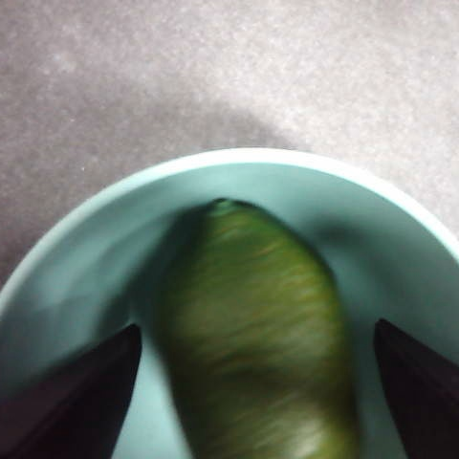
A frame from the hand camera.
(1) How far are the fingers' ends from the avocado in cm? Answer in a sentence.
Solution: Right now, the avocado is 2.3 cm from the gripper tips.
